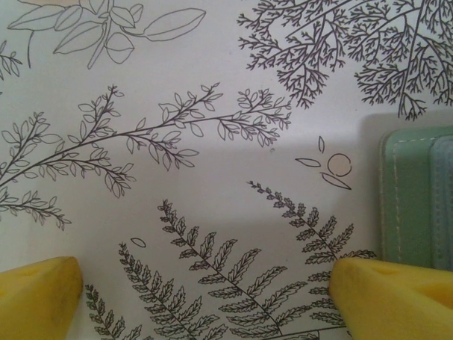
Question: I need to know whether the grey-green card holder @ (416, 198) is less than 10 cm from the hand's fingertips. (Y/N)
Answer: Y.

